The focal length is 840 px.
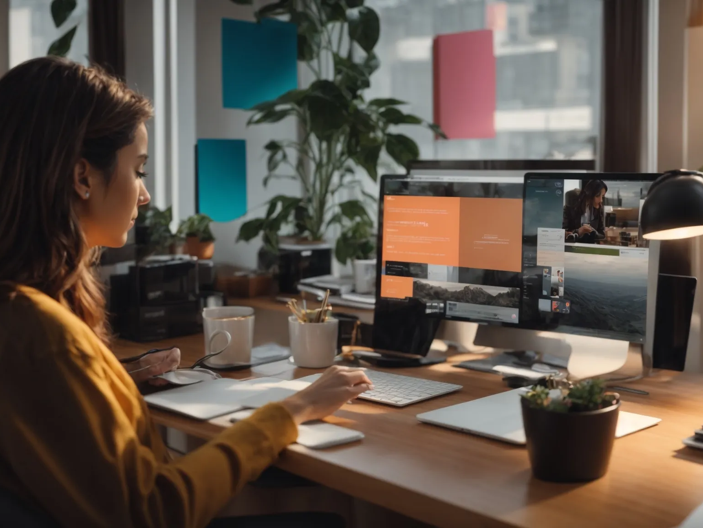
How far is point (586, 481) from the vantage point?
1103 millimetres

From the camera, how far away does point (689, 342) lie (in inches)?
75.1

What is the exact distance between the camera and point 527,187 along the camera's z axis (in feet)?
5.58

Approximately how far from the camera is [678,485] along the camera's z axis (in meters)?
1.09

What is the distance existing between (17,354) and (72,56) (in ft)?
7.43

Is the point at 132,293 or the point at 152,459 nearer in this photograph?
the point at 152,459

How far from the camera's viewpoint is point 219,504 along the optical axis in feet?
3.70

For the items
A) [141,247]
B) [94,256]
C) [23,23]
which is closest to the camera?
[94,256]

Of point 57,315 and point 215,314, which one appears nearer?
point 57,315

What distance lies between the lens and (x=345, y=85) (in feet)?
8.53

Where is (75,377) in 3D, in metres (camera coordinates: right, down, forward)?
(-0.33, 0.13, 1.01)

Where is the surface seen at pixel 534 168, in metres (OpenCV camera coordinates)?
(0.39, -0.20, 1.77)

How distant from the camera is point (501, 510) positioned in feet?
3.28

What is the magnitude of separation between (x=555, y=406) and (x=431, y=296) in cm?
77

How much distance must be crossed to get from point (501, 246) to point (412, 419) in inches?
20.5

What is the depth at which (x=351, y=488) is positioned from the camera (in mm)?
1149

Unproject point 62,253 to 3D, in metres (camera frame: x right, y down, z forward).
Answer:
(-0.39, -0.01, 1.15)

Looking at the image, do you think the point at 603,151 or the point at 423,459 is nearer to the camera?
the point at 423,459

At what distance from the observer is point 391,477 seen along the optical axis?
3.65 ft

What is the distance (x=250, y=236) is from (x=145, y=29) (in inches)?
35.9

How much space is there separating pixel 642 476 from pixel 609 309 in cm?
55

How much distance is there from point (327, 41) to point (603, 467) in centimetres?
203

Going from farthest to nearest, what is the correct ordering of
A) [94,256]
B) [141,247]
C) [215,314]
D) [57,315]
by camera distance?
[141,247], [215,314], [94,256], [57,315]
